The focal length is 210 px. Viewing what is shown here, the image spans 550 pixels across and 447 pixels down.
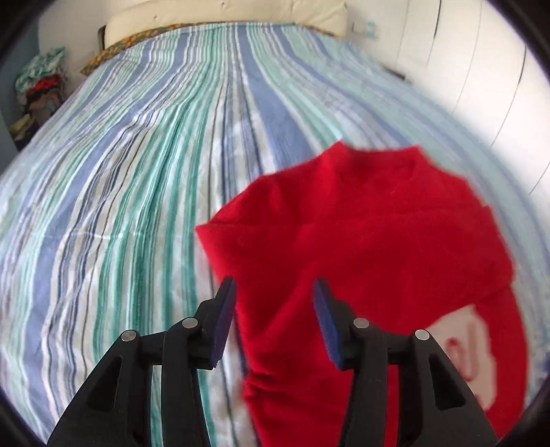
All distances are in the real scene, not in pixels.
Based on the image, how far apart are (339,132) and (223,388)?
330mm

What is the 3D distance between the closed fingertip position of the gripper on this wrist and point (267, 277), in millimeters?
18

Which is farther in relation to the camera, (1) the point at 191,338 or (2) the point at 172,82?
(2) the point at 172,82

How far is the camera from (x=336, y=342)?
2.84 inches

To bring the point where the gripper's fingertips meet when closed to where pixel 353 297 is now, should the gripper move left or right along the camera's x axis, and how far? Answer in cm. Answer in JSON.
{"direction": "right", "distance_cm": 5.9}

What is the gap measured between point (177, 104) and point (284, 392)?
47.9 centimetres

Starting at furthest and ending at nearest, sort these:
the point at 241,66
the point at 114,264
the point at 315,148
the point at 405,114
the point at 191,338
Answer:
1. the point at 241,66
2. the point at 405,114
3. the point at 315,148
4. the point at 114,264
5. the point at 191,338

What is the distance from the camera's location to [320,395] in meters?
0.10

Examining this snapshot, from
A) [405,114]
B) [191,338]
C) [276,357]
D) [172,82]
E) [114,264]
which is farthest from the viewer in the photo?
[172,82]

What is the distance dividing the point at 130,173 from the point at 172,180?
7.2cm

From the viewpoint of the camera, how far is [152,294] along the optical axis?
0.14 meters

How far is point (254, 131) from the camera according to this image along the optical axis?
0.27 meters

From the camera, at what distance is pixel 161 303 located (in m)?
0.14

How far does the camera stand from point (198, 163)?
0.23m

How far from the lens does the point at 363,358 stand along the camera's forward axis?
57mm

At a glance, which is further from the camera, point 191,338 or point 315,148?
point 315,148

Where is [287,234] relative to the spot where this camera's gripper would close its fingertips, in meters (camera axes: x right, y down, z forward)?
(0.013, -0.029, 0.038)

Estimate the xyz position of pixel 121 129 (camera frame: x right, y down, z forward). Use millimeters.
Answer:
(-289, -187, 297)

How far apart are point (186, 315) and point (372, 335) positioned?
121 millimetres

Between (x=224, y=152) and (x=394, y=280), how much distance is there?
22.4 cm

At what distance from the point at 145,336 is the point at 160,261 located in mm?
94

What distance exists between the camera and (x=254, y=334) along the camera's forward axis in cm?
12.6

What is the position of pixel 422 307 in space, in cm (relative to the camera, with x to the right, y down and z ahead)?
(12.2, 6.5, 13.0)

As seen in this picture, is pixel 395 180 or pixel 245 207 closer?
pixel 245 207

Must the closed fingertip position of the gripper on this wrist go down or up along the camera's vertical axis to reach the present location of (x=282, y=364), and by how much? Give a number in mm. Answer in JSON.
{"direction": "down", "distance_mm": 52}

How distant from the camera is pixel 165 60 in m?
0.67

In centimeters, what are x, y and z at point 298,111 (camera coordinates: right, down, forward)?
(4.5, -19.9, 32.4)
